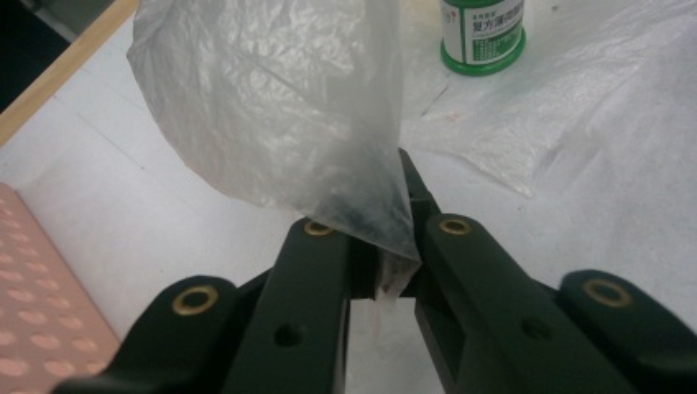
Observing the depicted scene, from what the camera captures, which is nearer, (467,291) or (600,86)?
(467,291)

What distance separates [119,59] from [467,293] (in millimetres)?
324

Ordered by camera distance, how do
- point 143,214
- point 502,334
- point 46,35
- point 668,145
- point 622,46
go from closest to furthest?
1. point 502,334
2. point 668,145
3. point 622,46
4. point 143,214
5. point 46,35

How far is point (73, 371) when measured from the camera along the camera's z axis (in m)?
0.13

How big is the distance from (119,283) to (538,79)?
0.23m

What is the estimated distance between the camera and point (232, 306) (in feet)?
0.20

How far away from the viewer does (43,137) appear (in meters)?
0.27

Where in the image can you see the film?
(288, 105)

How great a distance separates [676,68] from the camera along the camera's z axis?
142 mm

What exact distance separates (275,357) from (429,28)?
0.19 meters

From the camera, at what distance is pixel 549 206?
0.14 m

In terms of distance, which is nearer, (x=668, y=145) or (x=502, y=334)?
(x=502, y=334)

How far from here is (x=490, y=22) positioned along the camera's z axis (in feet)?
0.47

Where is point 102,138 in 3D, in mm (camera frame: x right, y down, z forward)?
(-169, -40, 242)

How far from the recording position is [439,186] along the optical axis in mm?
152

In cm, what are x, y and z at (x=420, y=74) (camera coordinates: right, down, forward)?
(3.6, -6.2, 18.0)

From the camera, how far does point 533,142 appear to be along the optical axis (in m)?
0.15

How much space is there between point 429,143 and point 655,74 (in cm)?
9.3
